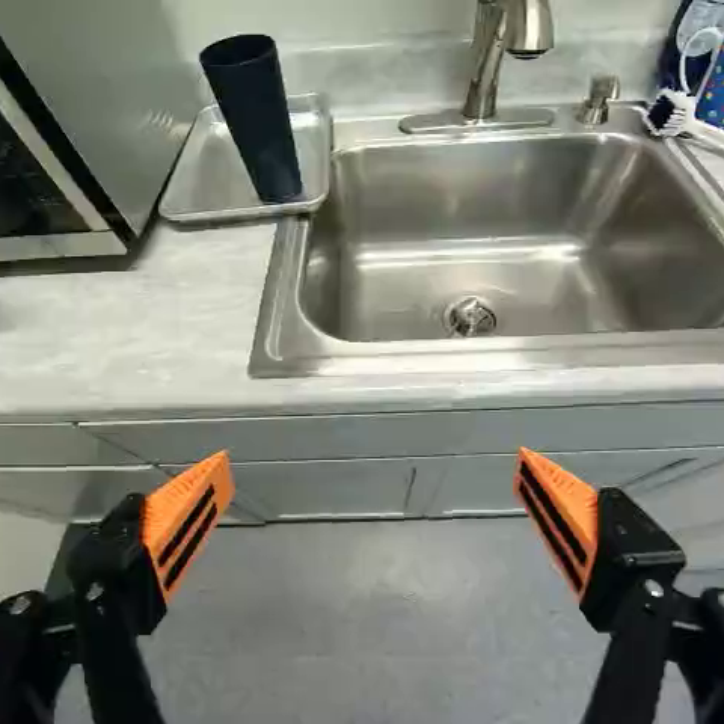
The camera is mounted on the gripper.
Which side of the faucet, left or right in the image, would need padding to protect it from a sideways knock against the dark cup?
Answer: Left
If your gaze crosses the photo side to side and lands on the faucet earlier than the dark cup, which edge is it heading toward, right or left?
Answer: Left
